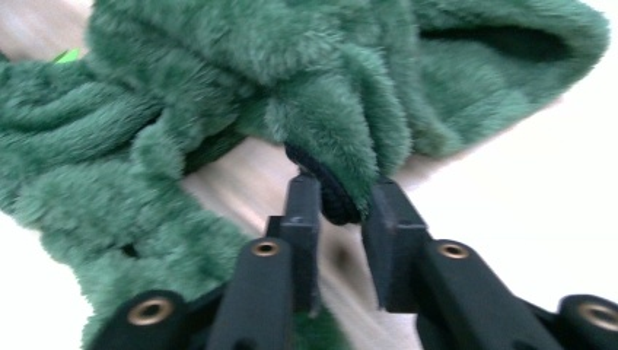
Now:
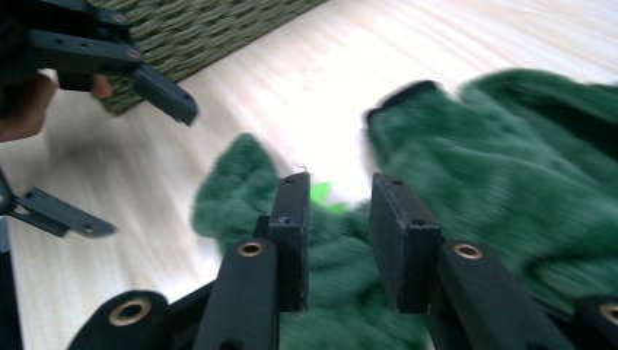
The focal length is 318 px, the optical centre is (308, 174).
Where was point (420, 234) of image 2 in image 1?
on the gripper
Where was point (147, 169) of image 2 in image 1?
out of view
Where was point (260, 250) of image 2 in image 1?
on the gripper
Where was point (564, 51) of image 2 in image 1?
out of view
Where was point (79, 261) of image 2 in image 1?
out of view
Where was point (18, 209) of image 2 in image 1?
out of view
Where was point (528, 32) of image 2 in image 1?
out of view
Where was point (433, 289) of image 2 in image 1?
on the gripper
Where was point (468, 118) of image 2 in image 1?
out of view
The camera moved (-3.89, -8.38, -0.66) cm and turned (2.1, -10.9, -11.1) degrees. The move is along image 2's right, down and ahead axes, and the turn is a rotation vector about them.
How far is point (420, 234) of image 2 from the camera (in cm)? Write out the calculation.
In image 1: it moves with the camera, so can't triangulate
Depth ~ 7.0 cm
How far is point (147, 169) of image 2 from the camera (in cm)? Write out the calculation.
In image 1: out of view, so can't triangulate
Depth ~ 23.5 cm
